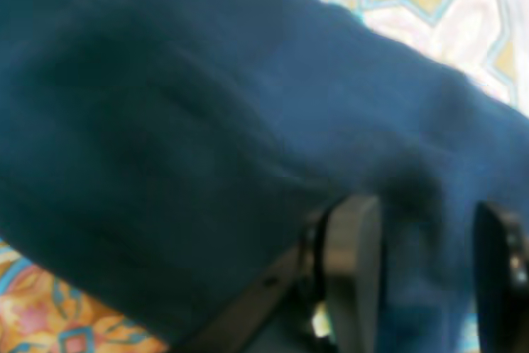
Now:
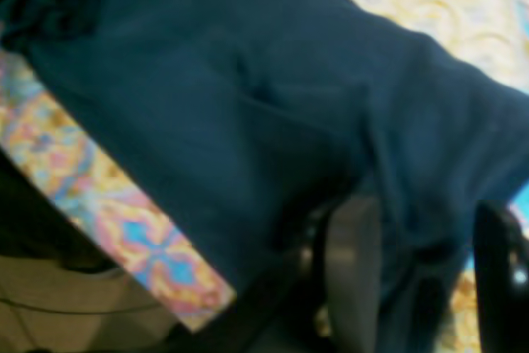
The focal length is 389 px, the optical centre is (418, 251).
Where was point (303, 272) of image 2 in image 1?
on the gripper
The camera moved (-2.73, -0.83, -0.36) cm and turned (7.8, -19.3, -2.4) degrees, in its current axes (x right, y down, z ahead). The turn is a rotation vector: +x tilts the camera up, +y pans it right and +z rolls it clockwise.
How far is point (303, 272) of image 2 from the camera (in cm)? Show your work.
Same point in image 1: it moves with the camera, so can't triangulate
Depth by eye ≈ 8.9 cm
